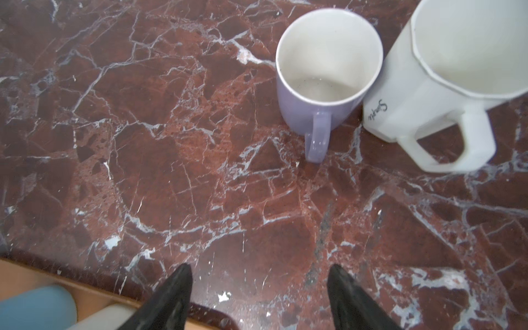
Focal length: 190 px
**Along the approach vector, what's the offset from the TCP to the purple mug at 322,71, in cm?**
approximately 18.3 centimeters

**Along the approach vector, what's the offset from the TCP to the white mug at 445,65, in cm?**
approximately 13.1 centimeters

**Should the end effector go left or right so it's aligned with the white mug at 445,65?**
right

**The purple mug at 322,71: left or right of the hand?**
right

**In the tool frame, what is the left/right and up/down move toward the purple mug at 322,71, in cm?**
right 8.2 centimeters; up 8.2 centimeters

